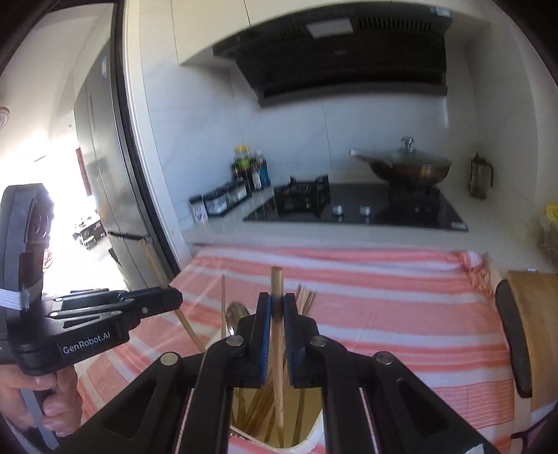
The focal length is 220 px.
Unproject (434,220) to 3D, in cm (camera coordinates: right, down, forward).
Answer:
(47.3, -6.3, 50.7)

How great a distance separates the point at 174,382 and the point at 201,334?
38.8 centimetres

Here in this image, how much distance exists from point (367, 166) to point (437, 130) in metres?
0.403

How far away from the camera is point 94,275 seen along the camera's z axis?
2827 millimetres

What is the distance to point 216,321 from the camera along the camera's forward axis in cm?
42.8

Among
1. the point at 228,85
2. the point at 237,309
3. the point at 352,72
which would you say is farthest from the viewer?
the point at 228,85

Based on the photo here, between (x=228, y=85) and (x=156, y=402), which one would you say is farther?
(x=228, y=85)

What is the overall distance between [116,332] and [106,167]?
3.653ft

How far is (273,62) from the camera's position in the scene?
657 millimetres

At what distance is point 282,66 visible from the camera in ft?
2.194

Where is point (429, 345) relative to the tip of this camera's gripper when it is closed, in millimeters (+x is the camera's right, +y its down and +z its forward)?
(263, 140, 135)

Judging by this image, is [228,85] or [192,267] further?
[228,85]

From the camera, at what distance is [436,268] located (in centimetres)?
39.5

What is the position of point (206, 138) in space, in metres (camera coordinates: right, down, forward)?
(-0.314, -0.473, 0.869)

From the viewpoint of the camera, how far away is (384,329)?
12.88 inches

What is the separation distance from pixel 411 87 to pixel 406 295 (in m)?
0.800

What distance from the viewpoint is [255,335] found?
3.40 inches

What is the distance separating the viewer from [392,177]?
563mm

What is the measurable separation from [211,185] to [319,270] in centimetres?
66.6

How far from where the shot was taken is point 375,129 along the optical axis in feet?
2.620

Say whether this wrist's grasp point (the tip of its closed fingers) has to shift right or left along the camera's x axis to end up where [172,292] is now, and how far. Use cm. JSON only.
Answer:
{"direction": "left", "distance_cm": 8.6}

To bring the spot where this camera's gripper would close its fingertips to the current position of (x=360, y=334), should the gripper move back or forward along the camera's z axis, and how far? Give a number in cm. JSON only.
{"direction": "forward", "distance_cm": 20.4}

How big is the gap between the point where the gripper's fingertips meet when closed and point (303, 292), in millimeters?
109

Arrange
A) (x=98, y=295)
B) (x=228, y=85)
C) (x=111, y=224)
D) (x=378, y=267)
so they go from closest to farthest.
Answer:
(x=98, y=295) < (x=378, y=267) < (x=228, y=85) < (x=111, y=224)

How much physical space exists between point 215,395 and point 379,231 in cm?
55.9

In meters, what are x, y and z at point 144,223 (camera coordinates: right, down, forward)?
(-0.564, -0.079, 0.803)

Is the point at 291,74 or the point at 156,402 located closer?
the point at 156,402
